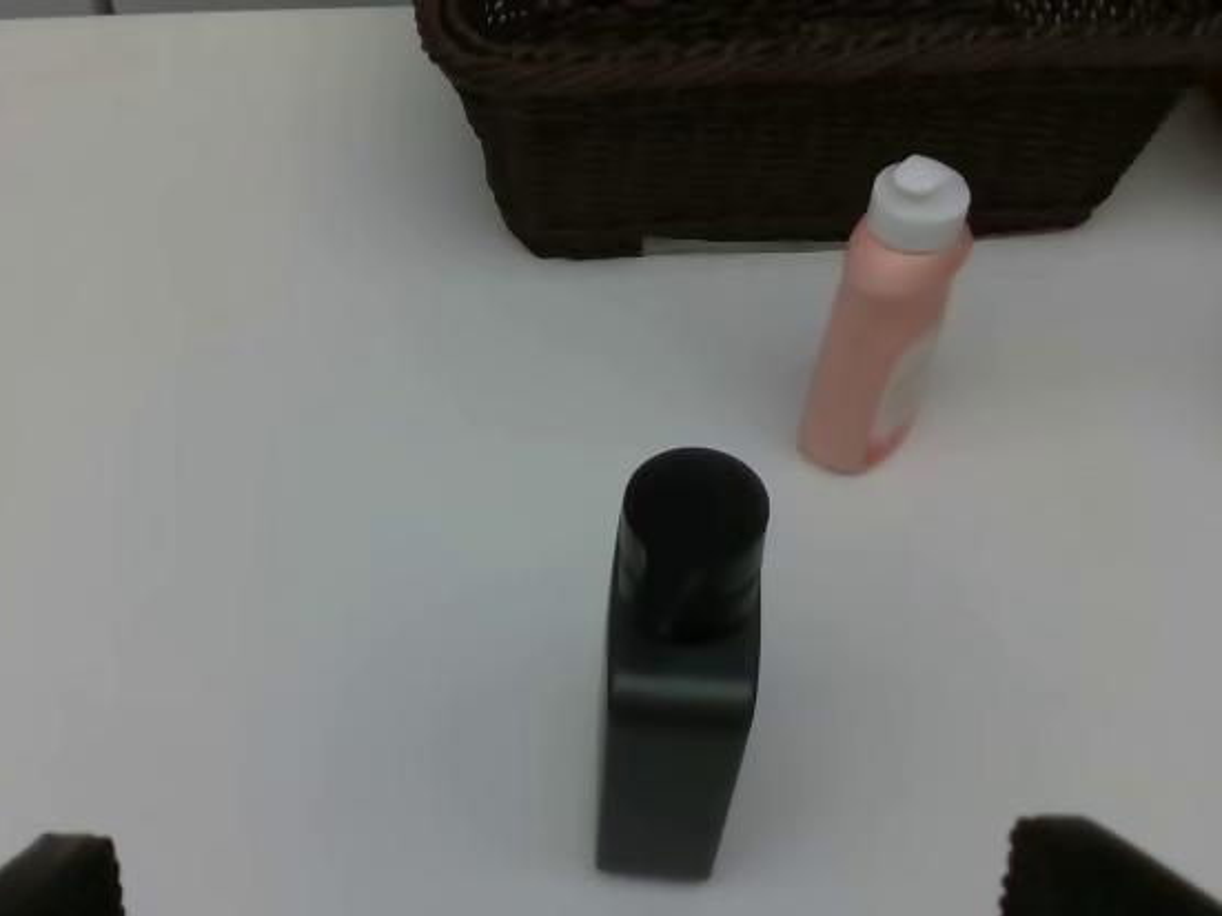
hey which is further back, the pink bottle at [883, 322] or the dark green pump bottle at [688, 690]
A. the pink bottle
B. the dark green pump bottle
A
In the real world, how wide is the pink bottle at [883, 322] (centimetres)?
3.3 cm
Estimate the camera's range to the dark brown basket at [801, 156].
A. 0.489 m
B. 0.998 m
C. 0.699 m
A
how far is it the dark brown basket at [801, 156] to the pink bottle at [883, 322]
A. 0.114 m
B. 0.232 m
A
